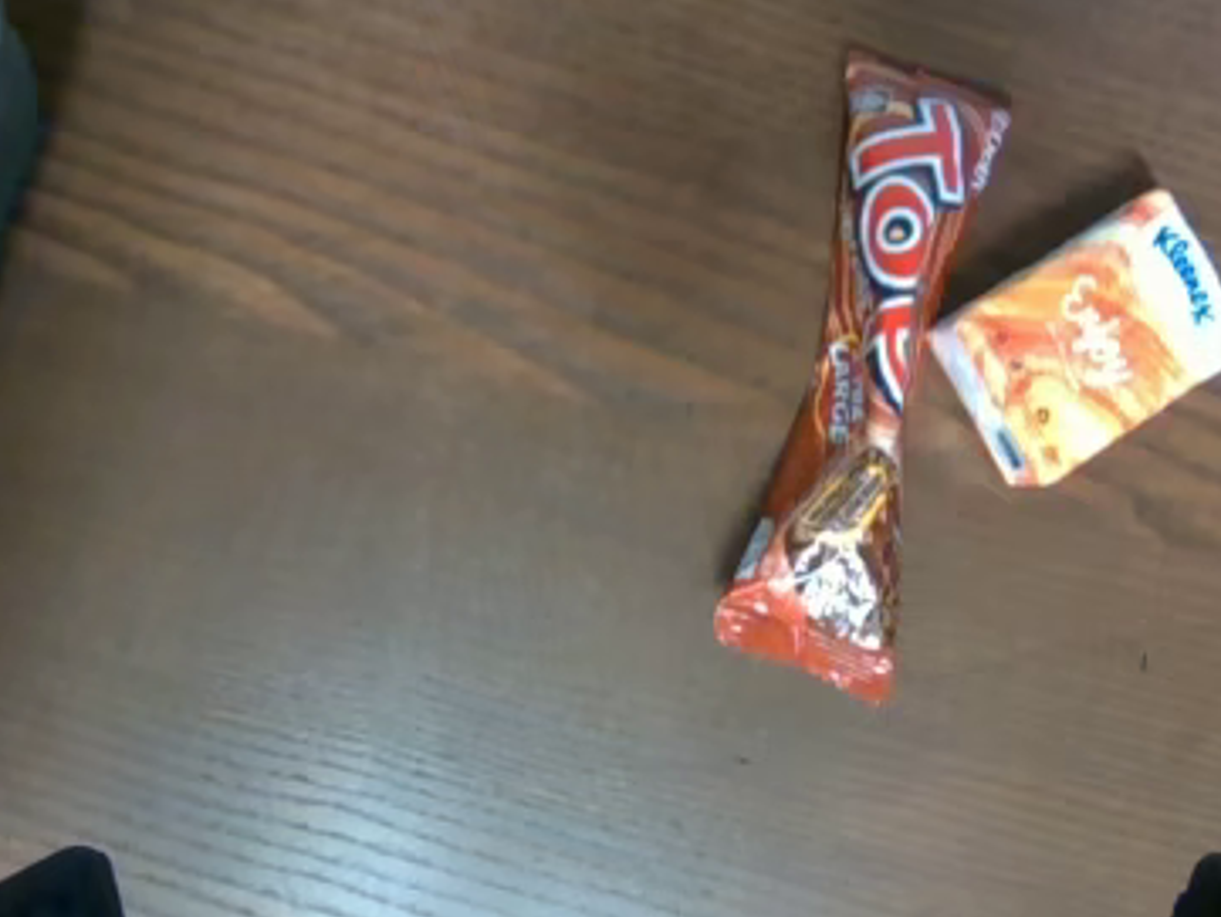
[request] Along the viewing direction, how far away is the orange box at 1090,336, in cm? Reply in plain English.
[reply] The orange box at 1090,336 sits 30 centimeters from the camera.
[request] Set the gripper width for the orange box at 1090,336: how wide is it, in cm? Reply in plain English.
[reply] The span of the orange box at 1090,336 from edge to edge is 5 centimeters.
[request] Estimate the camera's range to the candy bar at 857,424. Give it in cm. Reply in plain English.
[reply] Relative to the camera, the candy bar at 857,424 sits at a depth of 31 centimeters.
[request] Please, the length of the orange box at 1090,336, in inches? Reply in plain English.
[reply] The actual length of the orange box at 1090,336 is close to 3 inches.
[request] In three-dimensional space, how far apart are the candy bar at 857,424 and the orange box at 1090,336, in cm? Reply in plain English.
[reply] The candy bar at 857,424 and the orange box at 1090,336 are 7 centimeters apart.
